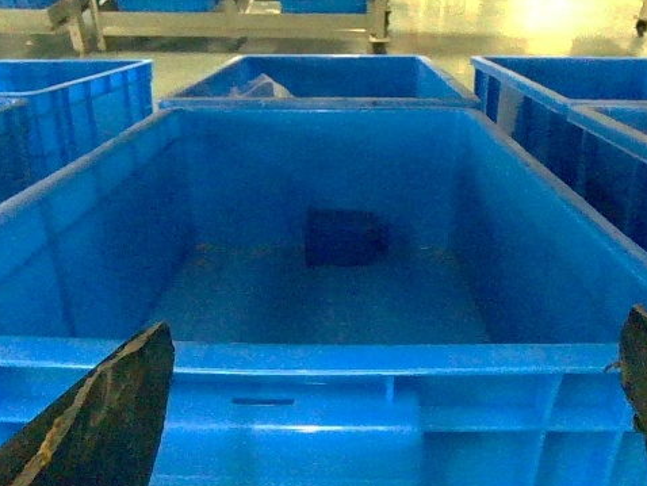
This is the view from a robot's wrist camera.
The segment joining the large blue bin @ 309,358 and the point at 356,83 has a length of 879 millimetres.
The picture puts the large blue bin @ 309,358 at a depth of 175 millimetres.
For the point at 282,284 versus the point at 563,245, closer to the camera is the point at 563,245.
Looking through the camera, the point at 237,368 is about 169 millimetres away.
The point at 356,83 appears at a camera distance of 987 millimetres.
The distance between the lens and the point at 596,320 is 259 millimetres.
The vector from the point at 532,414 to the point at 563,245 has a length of 144 millimetres.
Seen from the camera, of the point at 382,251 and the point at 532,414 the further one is the point at 382,251.
